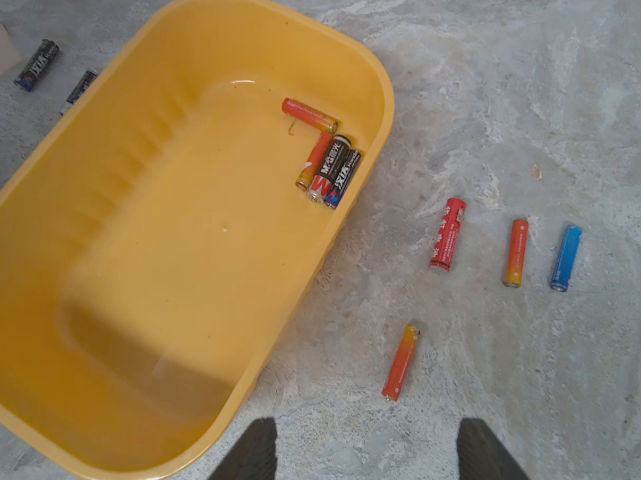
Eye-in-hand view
**does the tool need to go right to center on the red battery at <447, 233>
True or false?**
true

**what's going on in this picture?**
a gripper is above a gray, concrete-looking surface with a yellow plastic tub and several small batteries, some in the tub and some scattered around it.

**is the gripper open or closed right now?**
it's open, with a wide gap between the two fingers.

**Give me the depth of the red battery at <447, 233>. No need to be exact.**
about 0.24 m

**Left or right: which way must the jaws travel to line up with the orange battery at <401, 361>?**
right

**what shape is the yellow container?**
a rectangle with rounded corners

**Is the blue battery at <564, 258> leftward or rightward of the gripper?**
right

